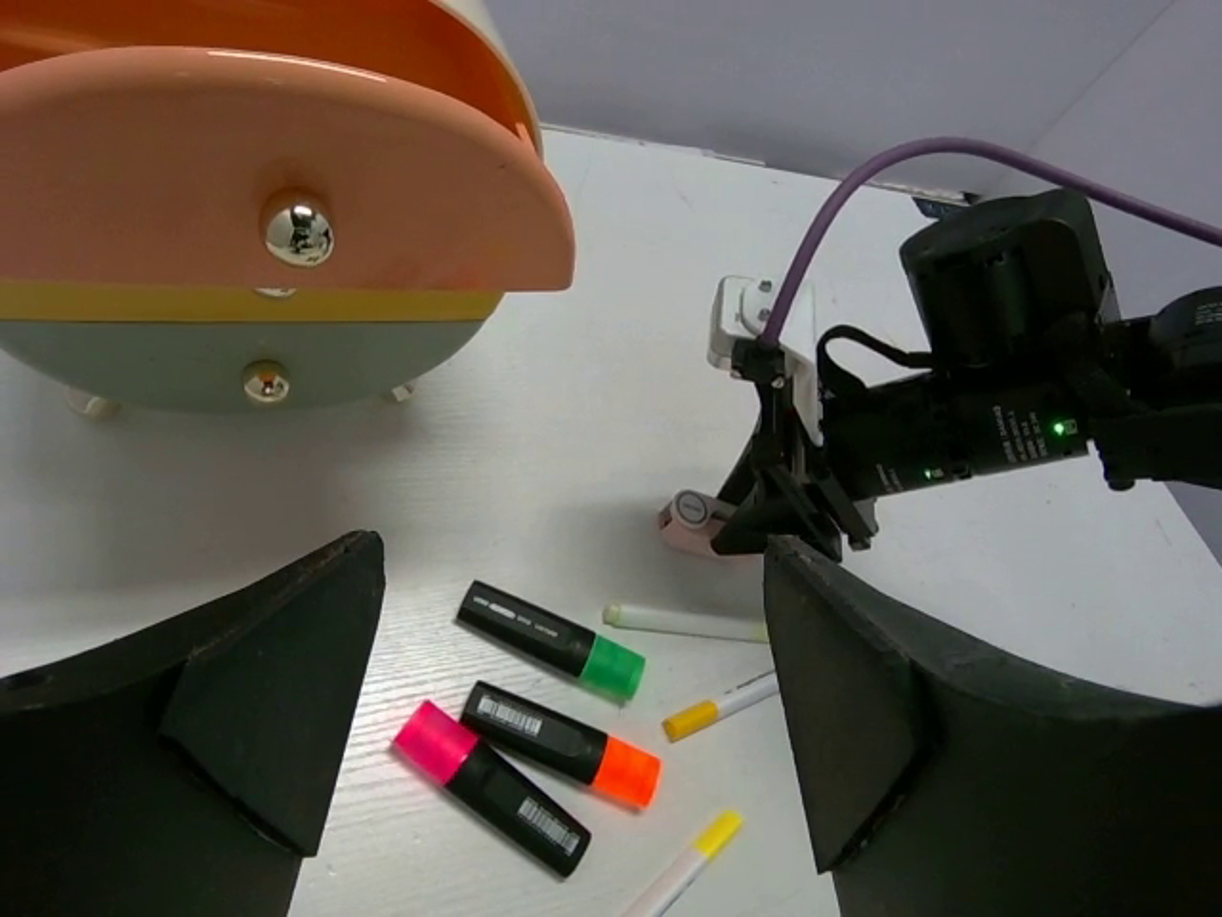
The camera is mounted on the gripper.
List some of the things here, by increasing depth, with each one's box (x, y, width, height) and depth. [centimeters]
white marker pen: [622, 810, 121, 107], 39.0 cm
white marker pen: [603, 604, 165, 38], 43.0 cm
white marker pen: [663, 671, 116, 70], 44.1 cm

